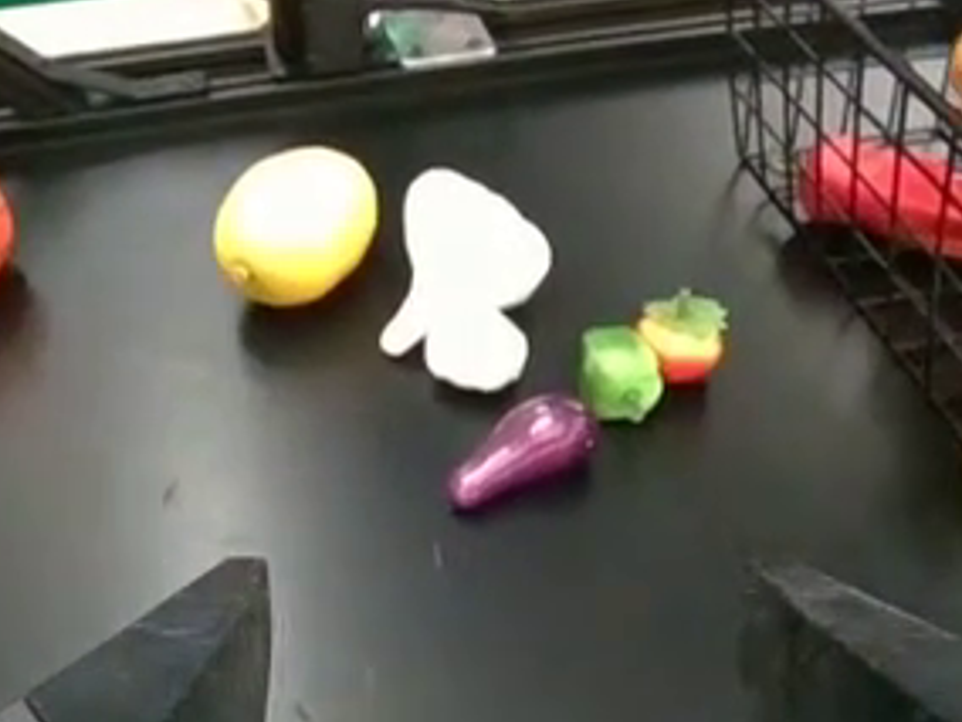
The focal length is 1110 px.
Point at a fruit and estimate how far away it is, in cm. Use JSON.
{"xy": [303, 205], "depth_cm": 42.9}
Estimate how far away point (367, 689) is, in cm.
33.0
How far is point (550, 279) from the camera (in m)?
0.466
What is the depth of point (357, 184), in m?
0.444
